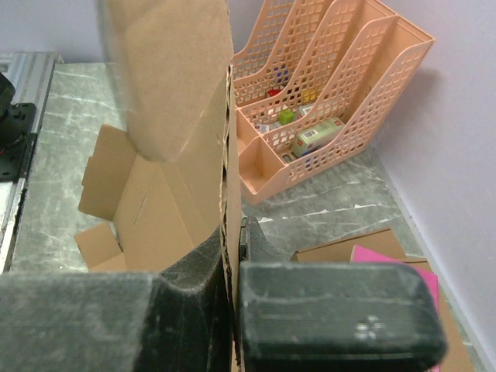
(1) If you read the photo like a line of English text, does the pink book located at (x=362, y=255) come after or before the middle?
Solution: after
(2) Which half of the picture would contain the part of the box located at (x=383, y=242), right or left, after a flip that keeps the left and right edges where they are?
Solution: right
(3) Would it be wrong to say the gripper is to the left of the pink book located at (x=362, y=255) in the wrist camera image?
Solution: no
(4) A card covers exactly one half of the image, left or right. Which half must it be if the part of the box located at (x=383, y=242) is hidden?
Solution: right
